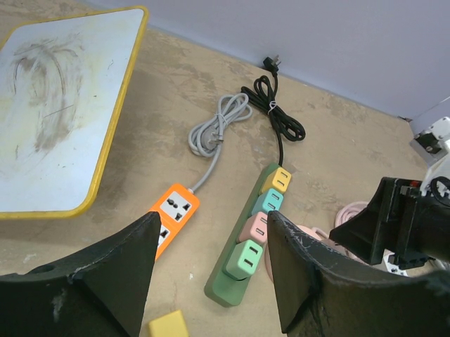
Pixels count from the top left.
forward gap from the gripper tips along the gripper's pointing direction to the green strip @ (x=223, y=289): 4.2 centimeters.
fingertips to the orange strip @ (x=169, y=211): 23.2 centimeters.
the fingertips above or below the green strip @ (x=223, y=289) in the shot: Above.
